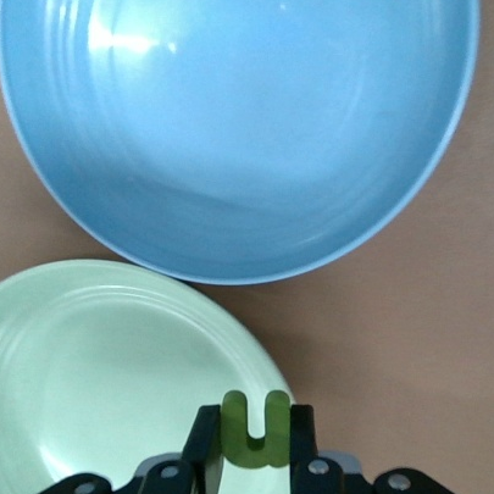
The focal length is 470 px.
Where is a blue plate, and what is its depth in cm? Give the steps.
Position in the image: (231, 118)
Edge pixels: (14, 123), (456, 123)
Apparent span = 456 − 14 = 442 px
Real span ≈ 19.1 cm
Depth = focal length × real span ÷ apparent span = 470 × 19.1 ÷ 442 = 20.3 cm
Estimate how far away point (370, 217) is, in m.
0.20
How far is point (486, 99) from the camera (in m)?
0.20
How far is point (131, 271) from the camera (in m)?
0.21
